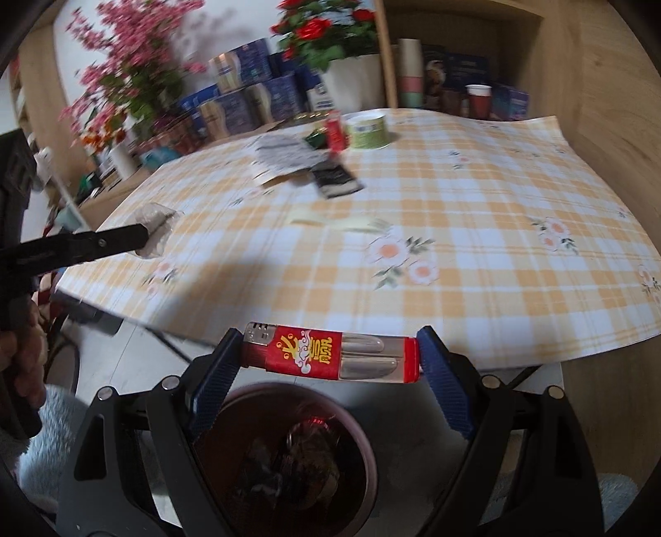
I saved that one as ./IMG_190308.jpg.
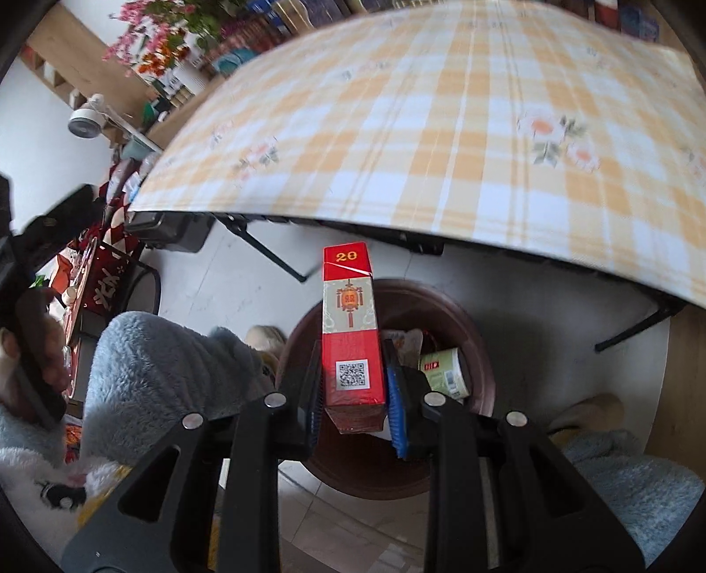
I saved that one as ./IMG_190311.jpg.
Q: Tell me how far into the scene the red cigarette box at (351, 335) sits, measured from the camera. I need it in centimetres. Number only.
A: 11.2
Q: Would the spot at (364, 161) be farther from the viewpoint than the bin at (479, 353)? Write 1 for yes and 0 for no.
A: 0
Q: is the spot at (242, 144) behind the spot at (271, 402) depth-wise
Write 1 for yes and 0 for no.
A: 1
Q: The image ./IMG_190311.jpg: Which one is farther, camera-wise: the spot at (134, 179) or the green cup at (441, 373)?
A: spot at (134, 179)
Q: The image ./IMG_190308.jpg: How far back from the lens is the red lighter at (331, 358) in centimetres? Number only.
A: 10.4
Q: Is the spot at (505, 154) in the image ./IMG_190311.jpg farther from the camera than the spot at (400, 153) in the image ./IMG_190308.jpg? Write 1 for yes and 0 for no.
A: 0
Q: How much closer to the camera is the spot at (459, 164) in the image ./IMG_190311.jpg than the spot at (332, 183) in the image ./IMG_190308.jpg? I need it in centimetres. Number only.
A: 14.0
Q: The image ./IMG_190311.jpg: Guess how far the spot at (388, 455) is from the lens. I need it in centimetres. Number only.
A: 34.9
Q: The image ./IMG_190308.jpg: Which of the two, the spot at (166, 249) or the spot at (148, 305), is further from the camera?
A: spot at (166, 249)
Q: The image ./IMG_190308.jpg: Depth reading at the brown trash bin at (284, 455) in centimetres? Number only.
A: 33.3
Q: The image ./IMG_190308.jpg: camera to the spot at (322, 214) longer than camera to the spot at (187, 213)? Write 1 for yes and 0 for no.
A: 0
